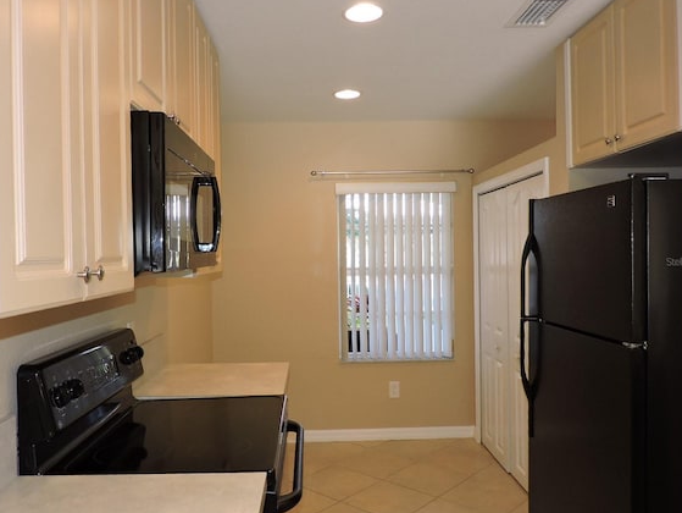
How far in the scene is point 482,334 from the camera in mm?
3736

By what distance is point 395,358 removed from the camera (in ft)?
12.8

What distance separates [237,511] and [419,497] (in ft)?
7.51

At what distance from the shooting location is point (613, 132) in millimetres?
2103

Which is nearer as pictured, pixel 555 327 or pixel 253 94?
pixel 555 327

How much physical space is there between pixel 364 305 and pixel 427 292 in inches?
18.7

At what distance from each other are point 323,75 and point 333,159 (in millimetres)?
1092

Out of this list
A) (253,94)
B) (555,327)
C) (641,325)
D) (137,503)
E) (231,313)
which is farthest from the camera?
(231,313)

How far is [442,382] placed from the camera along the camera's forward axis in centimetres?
395

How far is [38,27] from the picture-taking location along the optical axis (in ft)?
2.65

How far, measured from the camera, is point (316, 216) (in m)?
3.87

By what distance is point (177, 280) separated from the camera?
280 centimetres

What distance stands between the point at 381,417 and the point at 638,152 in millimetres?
2568

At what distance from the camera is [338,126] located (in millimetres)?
3864

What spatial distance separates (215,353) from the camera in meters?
3.83

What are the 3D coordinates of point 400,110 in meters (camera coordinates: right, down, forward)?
(0.40, -0.97, 3.55)

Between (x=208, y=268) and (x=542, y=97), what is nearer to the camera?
(x=208, y=268)

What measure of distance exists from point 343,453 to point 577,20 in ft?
9.51

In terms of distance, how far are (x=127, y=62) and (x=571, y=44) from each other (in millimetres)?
1984

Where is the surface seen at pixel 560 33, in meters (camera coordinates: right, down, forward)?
(0.95, -0.97, 2.35)

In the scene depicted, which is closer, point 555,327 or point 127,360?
point 127,360

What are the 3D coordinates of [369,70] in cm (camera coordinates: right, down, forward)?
(14, -95, 273)

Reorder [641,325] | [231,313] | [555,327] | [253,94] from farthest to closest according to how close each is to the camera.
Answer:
[231,313] > [253,94] > [555,327] > [641,325]
